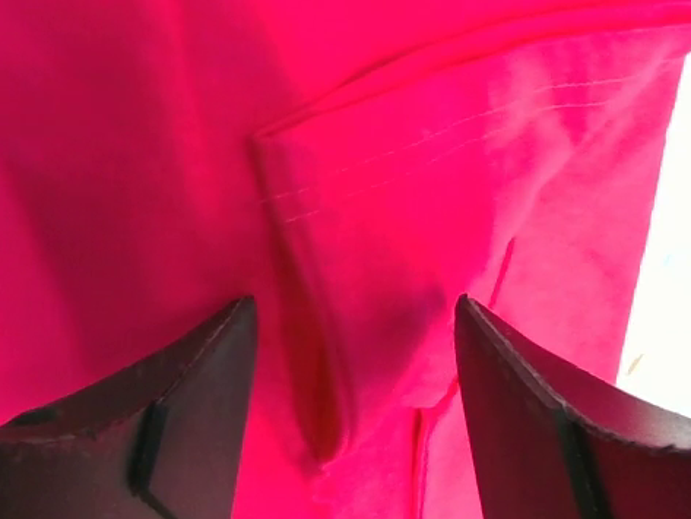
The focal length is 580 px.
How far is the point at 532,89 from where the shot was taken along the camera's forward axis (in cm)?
15.4

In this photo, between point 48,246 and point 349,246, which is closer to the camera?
point 48,246

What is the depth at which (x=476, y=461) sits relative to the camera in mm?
122

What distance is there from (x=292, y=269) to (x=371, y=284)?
0.92 inches

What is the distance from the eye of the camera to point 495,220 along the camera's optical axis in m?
0.169

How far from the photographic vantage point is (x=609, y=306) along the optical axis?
23.0cm

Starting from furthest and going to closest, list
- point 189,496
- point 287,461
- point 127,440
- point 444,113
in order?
point 287,461
point 444,113
point 189,496
point 127,440

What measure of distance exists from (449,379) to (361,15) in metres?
0.122

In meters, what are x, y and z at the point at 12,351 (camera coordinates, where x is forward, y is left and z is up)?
(0.139, 0.080, -0.022)

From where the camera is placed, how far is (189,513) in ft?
0.299

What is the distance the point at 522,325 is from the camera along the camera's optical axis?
215 mm

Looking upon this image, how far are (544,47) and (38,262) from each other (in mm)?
138

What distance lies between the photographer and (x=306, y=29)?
0.431 feet

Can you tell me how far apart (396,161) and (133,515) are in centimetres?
10.4

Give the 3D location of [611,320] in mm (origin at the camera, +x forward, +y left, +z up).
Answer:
(234, -110, -25)

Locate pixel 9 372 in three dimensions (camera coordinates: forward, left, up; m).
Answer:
(0.141, 0.082, -0.027)

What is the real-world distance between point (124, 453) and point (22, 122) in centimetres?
8.3

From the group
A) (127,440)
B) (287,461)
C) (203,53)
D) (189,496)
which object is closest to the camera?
(127,440)

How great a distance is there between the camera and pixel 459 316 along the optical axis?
0.465 ft

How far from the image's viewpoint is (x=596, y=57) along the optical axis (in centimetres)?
15.7

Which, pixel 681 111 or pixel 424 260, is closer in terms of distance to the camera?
pixel 424 260

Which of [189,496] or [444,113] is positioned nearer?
[189,496]

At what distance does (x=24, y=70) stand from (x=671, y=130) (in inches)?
8.26
